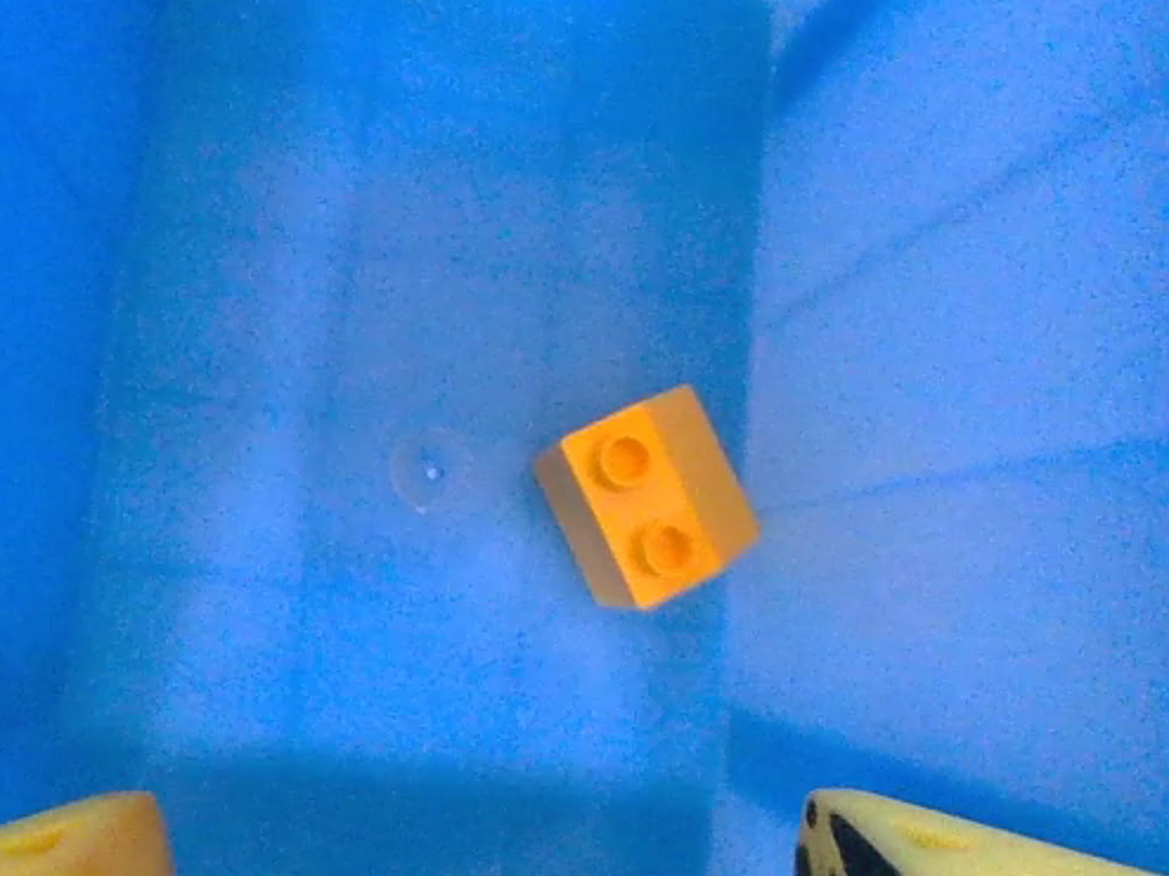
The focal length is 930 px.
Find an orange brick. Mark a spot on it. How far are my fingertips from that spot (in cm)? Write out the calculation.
Where the fingertips would meet: pixel (481, 841), depth ≈ 9.3 cm
Orange brick: pixel (647, 496), depth ≈ 15.6 cm
Ahead = object depth - fingertip depth = 15.6 - 9.3 = 6.3 cm
Right of the fingertips ≈ 2.9 cm
Down from the fingertips ≈ -3.4 cm
Total distance = sqrt(ahead^2 + right^2 + down^2) = sqrt(6.3^2 + 2.9^2 + (-3.4)^2) = 7.7 cm
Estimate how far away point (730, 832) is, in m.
0.173
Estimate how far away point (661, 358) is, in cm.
18.7
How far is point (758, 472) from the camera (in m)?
0.179
